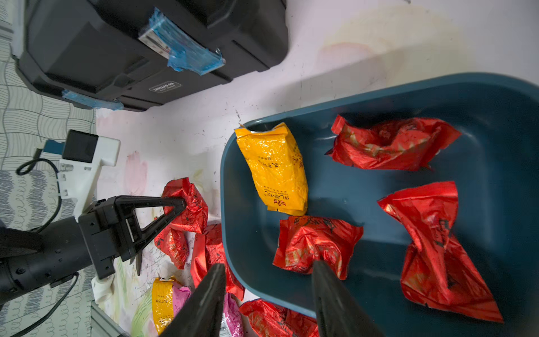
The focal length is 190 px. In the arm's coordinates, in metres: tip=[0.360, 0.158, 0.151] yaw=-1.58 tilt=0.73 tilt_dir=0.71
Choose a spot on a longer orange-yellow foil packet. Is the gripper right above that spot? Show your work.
Longer orange-yellow foil packet: at (274, 172)
Going straight down, the gripper lands at: (322, 227)
Gap right in the picture ≈ -0.043 m
Gap up in the picture ≈ 0.050 m
Picture right, in the arm's axes = (cos(yaw), sin(yaw)) = (cos(-1.58), sin(-1.58)) = (-0.009, -1.000)
Picture up, in the arm's axes = (-sin(yaw), cos(yaw)) = (1.000, -0.009)
Move = gap right × picture right + gap up × picture up = -0.043 × (-0.009, -1.000) + 0.050 × (1.000, -0.009) = (0.050, 0.043) m
Goal = tip + move = (0.360, 0.158) + (0.050, 0.043) = (0.410, 0.201) m
Length of the move = √(0.050² + 0.043²) = 0.066 m
Lined up (within 0.02 m)? 0.066 ≥ 0.02, so no
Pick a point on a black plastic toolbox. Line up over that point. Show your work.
Black plastic toolbox: at (87, 58)
Going straight down, the gripper lands at: (322, 227)
Gap right in the picture ≈ -0.236 m
Gap up in the picture ≈ 0.171 m
Picture right, in the arm's axes = (cos(yaw), sin(yaw)) = (cos(-1.58), sin(-1.58)) = (-0.009, -1.000)
Picture up, in the arm's axes = (-sin(yaw), cos(yaw)) = (1.000, -0.009)
Move = gap right × picture right + gap up × picture up = -0.236 × (-0.009, -1.000) + 0.171 × (1.000, -0.009) = (0.173, 0.234) m
Goal = tip + move = (0.360, 0.158) + (0.173, 0.234) = (0.533, 0.392) m
Length of the move = √(0.173² + 0.234²) = 0.291 m
Lined up before moving (within 0.02 m)? 0.291 ≥ 0.02, so no
